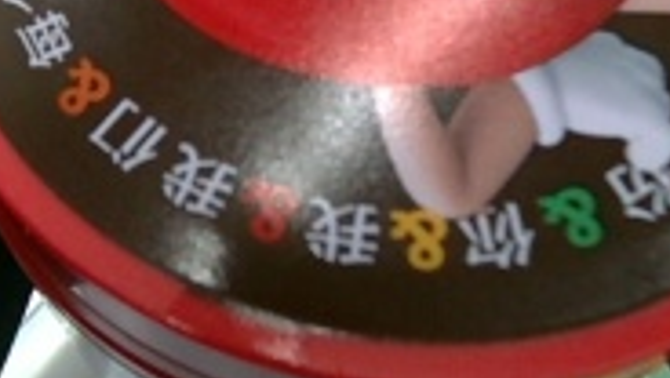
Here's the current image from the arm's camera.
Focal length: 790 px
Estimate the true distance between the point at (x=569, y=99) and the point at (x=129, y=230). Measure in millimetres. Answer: 34
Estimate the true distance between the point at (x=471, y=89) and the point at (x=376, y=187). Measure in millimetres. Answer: 11
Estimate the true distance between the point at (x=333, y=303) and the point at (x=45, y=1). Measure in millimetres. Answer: 32
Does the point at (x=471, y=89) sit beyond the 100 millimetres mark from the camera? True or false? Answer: False.
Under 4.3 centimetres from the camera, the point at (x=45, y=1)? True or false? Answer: False.
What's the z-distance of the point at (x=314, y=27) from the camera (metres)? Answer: 0.060
